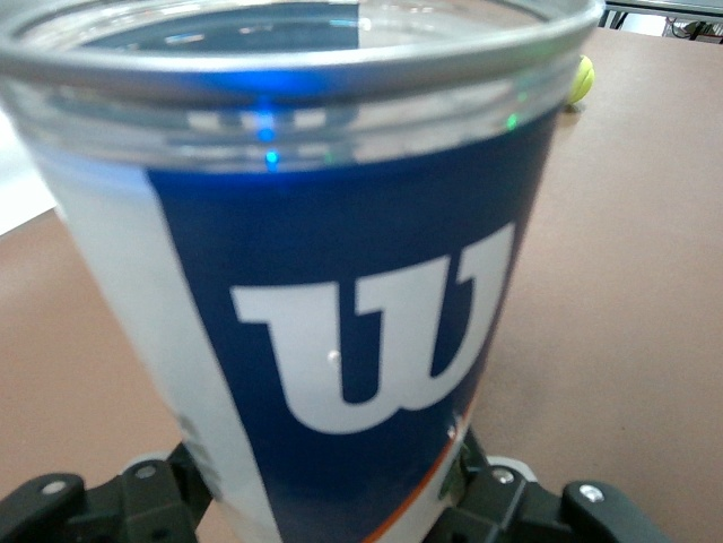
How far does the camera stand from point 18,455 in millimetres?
231

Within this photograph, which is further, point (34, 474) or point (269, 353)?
point (34, 474)

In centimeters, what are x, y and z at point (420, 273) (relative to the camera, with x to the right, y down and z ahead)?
(1.0, -0.1, 7.9)

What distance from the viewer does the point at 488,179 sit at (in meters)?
0.09

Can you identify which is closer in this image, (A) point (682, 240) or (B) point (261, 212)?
(B) point (261, 212)

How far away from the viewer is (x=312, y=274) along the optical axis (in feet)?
0.23

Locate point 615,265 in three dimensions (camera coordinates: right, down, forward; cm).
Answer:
(20.6, -0.9, 35.9)

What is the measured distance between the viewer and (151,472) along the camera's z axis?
0.362 ft

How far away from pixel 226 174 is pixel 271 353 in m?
0.03

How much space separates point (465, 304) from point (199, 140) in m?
0.06

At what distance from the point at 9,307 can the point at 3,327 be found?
2.1 cm

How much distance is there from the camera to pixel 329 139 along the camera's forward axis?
68 mm

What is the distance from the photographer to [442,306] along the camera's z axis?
0.09m

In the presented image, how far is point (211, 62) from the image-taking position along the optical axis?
0.05m

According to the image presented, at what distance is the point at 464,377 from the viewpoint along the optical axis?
0.506 feet

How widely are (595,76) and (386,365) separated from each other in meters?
0.81

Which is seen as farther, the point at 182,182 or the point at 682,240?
the point at 682,240

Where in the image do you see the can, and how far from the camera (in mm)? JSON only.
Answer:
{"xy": [339, 284], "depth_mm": 73}
